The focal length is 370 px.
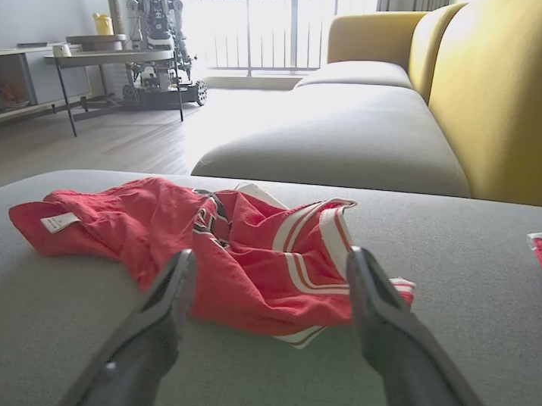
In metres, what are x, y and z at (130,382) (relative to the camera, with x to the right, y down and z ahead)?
(-0.027, 0.034, 0.069)

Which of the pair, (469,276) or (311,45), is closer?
(469,276)

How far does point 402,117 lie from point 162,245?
0.878 metres

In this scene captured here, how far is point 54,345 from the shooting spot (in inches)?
10.73

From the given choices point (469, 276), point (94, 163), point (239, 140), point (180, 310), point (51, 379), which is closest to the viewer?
point (180, 310)

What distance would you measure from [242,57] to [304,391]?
4.303 m

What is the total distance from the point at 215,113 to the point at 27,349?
109.66 inches

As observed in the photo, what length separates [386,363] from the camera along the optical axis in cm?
7.9

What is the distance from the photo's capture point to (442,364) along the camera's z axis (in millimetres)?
67

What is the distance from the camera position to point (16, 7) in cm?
266.0

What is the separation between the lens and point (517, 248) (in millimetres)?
367

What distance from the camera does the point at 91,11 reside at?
335.5 cm

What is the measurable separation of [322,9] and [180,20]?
5.034 ft

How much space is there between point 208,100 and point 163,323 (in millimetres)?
3578

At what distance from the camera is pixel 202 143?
2220mm

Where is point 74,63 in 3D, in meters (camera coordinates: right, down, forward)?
(-1.171, -0.833, 2.258)

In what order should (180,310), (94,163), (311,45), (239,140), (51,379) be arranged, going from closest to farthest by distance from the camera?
(180,310) → (51,379) → (239,140) → (94,163) → (311,45)

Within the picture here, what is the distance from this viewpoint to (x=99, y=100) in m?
3.182

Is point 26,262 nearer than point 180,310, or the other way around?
point 180,310

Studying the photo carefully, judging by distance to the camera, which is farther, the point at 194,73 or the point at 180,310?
the point at 194,73

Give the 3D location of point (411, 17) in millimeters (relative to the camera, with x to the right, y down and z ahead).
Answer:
(935, -1240, 2584)

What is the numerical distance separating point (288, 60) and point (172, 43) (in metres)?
1.488

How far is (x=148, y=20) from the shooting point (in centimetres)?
290.3
